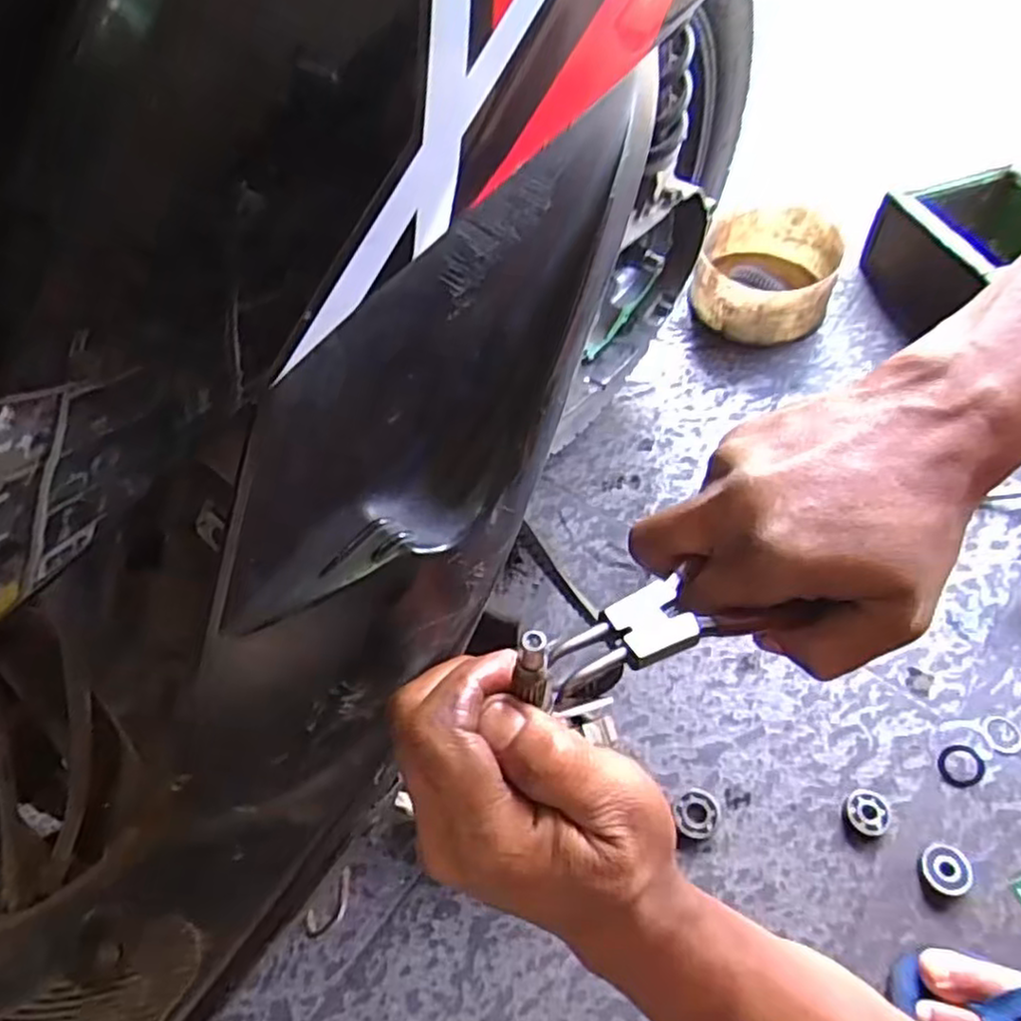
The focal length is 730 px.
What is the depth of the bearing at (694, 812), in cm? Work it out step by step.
Edge pixels: (696, 788), (696, 842)
Physical span ≈ 4.6 cm
Apparent span = 842 - 788 = 54 px
Distance from the camera = focal length * physical span / apparent span = 730 * 4.6 / 54 = 62.2 cm
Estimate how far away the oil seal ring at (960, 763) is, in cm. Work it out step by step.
Edge pixels: (936, 765), (986, 765)
Physical span ≈ 4.3 cm
Apparent span = 986 - 936 = 50 px
Distance from the camera = focal length * physical span / apparent span = 730 * 4.3 / 50 = 62.8 cm
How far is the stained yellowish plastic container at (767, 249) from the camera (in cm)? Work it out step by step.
Edge pixels: (692, 275), (838, 275)
Physical span ≈ 18.6 cm
Apparent span = 838 - 692 = 146 px
Distance from the camera = focal length * physical span / apparent span = 730 * 18.6 / 146 = 93.0 cm
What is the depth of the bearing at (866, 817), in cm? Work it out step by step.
Edge pixels: (865, 789), (866, 838)
Physical span ≈ 4.1 cm
Apparent span = sqrt((866 - 865)^2 + (838 - 789)^2) = 49 px
Distance from the camera = focal length * physical span / apparent span = 730 * 4.1 / 49 = 61.1 cm
